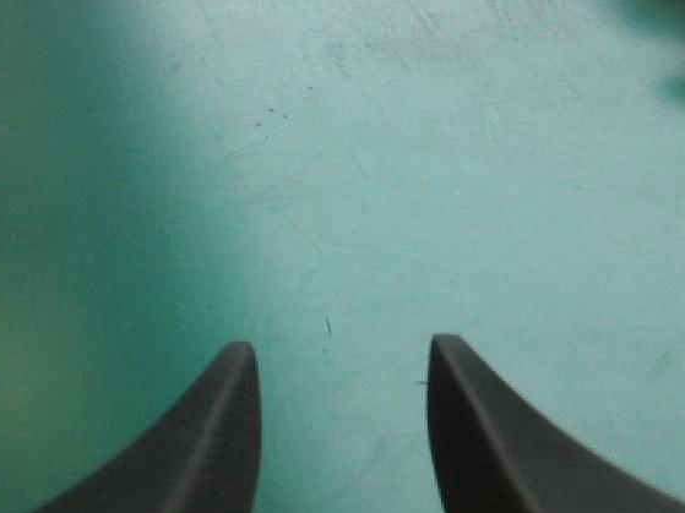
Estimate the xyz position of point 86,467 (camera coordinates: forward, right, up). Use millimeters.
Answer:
(255, -105, -86)

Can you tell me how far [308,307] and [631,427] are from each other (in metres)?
0.14

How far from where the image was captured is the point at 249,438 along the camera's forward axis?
0.11 meters

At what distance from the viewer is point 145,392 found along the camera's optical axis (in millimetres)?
271

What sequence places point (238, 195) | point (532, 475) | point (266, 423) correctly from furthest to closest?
1. point (238, 195)
2. point (266, 423)
3. point (532, 475)

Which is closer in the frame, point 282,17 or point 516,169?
point 516,169

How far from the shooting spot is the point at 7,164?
350 mm

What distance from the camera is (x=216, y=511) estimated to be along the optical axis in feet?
0.28

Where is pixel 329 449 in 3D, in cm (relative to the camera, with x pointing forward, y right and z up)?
(25.2, -0.6, -7.9)

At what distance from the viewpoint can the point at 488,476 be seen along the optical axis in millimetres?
80

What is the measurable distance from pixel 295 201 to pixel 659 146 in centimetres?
19.7

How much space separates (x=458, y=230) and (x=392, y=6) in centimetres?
19.1

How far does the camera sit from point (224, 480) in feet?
0.30

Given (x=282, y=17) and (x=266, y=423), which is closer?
(x=266, y=423)

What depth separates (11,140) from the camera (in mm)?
361

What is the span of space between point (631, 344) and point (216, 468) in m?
0.23

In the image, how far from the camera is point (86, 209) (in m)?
0.33

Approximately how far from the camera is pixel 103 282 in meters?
0.30

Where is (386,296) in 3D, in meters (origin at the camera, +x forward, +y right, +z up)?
(0.288, 0.021, -0.019)

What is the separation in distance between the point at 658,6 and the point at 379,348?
300 mm

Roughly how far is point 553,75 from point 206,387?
330mm

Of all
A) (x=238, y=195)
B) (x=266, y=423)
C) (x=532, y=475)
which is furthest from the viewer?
(x=238, y=195)
